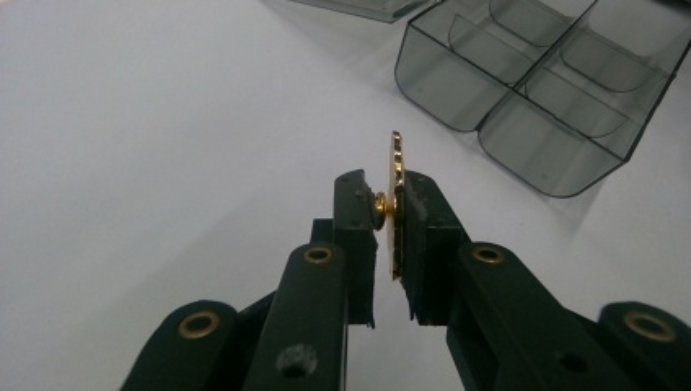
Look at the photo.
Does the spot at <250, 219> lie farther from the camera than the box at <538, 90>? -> no
